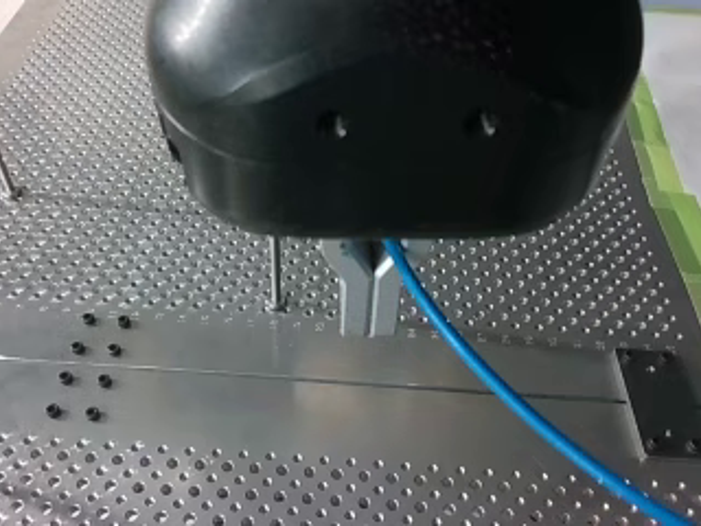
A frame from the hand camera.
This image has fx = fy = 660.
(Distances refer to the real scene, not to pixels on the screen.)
dist the spot at pixel [316, 492] to the spot at pixel [279, 498]	0.027 metres
farther of the spot at pixel [242, 292] and the spot at pixel [316, 492]	the spot at pixel [242, 292]
Euclidean distance the spot at pixel [533, 386] to the spot at pixel [163, 338]	0.309 metres
sensor-to-spot at pixel [163, 338] distance	0.555 metres
